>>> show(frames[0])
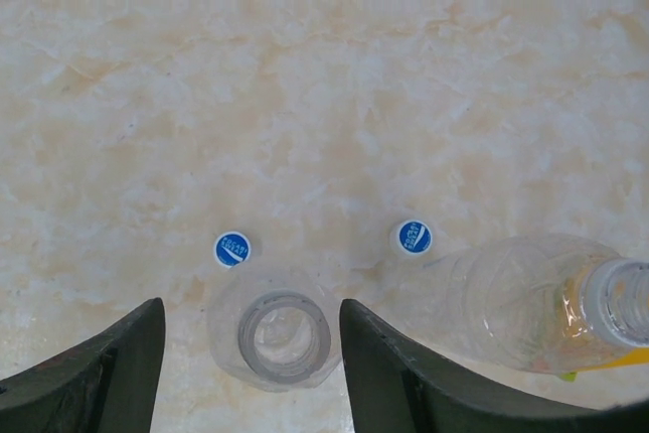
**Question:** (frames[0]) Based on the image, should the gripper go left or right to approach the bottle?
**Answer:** right

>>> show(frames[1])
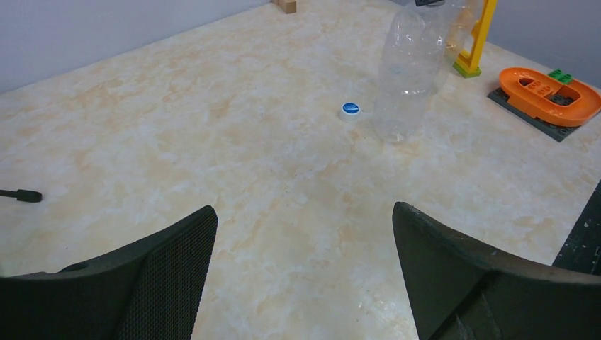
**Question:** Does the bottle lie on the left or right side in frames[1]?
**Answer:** right

